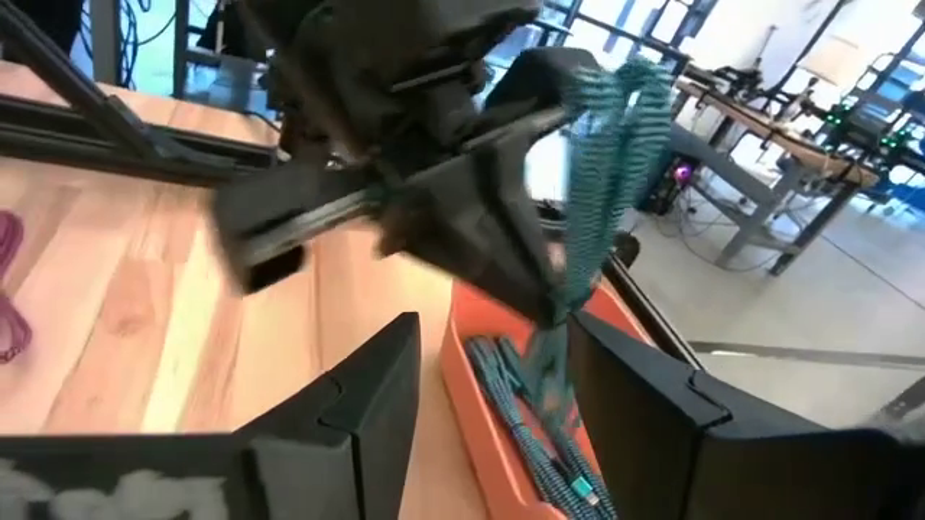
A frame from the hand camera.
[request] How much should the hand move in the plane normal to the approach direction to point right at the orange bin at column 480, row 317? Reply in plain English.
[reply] The in-plane displacement from the gripper axis to the orange bin at column 480, row 317 amounts to 4 mm to the right and 125 mm down.
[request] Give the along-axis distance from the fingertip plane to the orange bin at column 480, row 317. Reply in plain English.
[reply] The axial distance from the jaws to the orange bin is 248 mm.
